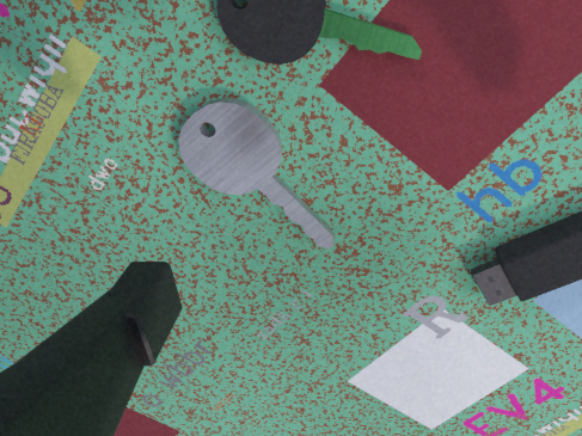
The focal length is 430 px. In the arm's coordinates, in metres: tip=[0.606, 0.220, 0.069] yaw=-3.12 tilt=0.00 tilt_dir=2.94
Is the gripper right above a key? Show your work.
Key: at (244, 159)
Going straight down, the gripper lands at: (401, 186)
Offset right in the image ≈ -0.042 m
Offset up in the image ≈ 0.011 m
Image right, in the arm's axes = (cos(yaw), sin(yaw)) = (cos(-3.12), sin(-3.12)) = (-1.000, -0.022)
Image up, in the arm's axes = (-sin(yaw), cos(yaw)) = (0.022, -1.000)
Move = offset right × image right + offset up × image up = -0.042 × (-1.000, -0.022) + 0.011 × (0.022, -1.000) = (0.042, -0.010) m
Goal = tip + move = (0.606, 0.220) + (0.042, -0.010) = (0.648, 0.210) m
Distance to move = √(0.042² + (-0.010)²) = 0.043 m
Lined up (within 0.02 m)? 0.043 ≥ 0.02, so no
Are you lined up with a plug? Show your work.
Plug: at (565, 251)
Going straight down, the gripper lands at: (401, 186)
Offset right in the image ≈ 0.046 m
Offset up in the image ≈ -0.016 m
Image right, in the arm's axes = (cos(yaw), sin(yaw)) = (cos(-3.12), sin(-3.12)) = (-1.000, -0.022)
Image up, in the arm's axes = (-sin(yaw), cos(yaw)) = (0.022, -1.000)
Move = offset right × image right + offset up × image up = 0.046 × (-1.000, -0.022) + (-0.016) × (0.022, -1.000) = (-0.046, 0.015) m
Goal = tip + move = (0.606, 0.220) + (-0.046, 0.015) = (0.560, 0.235) m
Distance to move = √((-0.046)² + 0.015²) = 0.048 m
Lined up (within 0.02 m)? 0.048 ≥ 0.02, so no
